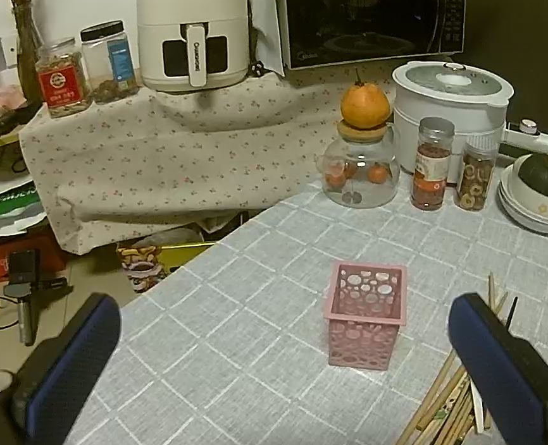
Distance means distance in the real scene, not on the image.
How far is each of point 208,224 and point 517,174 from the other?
65.3cm

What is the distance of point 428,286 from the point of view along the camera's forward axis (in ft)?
1.610

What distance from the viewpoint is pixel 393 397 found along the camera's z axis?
372mm

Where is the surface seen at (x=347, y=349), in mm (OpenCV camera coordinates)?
(75, 133, 383)

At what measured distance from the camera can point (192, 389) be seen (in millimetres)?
399

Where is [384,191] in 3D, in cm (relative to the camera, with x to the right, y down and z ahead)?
(18.6, -5.1, 63.7)

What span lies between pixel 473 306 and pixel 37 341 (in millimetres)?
921

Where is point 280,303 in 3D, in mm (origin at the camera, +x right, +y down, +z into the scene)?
(8, 104, 493)

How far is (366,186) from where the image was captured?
627 millimetres

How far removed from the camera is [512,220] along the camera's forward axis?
570 mm

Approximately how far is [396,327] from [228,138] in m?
0.577

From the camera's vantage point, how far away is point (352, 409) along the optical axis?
0.368m

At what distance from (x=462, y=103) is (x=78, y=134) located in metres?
0.710

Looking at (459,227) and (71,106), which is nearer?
(459,227)

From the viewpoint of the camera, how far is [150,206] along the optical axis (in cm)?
78.8

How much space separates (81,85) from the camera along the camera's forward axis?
2.200 feet

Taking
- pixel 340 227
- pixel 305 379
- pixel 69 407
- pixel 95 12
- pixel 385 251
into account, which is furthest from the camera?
pixel 95 12

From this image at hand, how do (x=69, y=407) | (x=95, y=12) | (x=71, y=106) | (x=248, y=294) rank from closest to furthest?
1. (x=69, y=407)
2. (x=248, y=294)
3. (x=71, y=106)
4. (x=95, y=12)

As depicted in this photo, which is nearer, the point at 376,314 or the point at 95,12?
the point at 376,314

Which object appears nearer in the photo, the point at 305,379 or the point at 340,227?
the point at 305,379

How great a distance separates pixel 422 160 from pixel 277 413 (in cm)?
42.4

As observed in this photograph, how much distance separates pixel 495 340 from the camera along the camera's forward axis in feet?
0.279

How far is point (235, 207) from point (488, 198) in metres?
0.511
